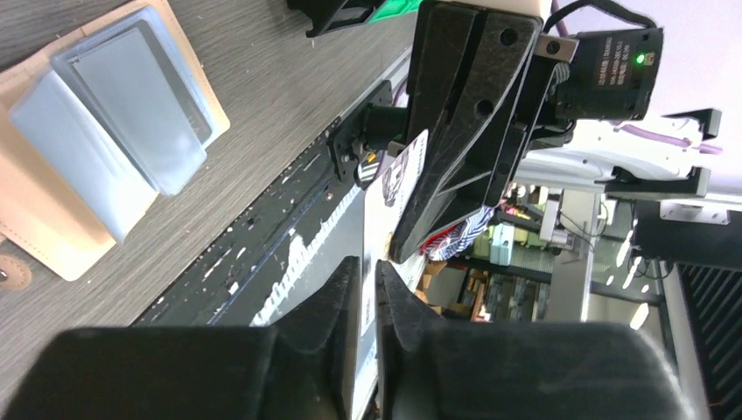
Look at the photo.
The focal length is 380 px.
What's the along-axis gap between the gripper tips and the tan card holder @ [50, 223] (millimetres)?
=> 44 mm.
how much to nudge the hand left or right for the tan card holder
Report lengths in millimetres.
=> Left 172 mm.
